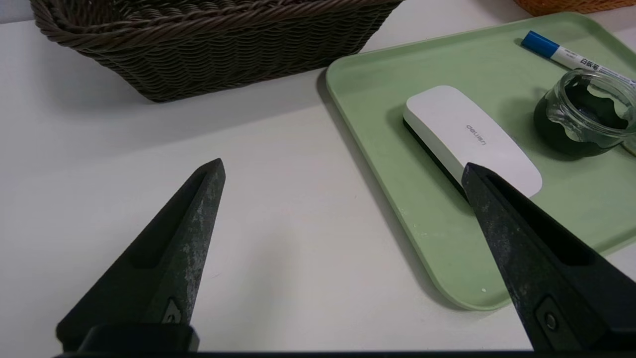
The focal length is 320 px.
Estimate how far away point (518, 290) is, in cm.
8.9
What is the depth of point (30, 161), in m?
0.266
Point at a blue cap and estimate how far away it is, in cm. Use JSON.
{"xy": [535, 43], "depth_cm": 37.6}
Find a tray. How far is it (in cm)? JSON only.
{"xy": [475, 61], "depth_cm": 36.9}
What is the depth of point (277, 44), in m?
0.281
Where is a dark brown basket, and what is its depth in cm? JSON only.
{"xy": [189, 47], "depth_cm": 24.5}
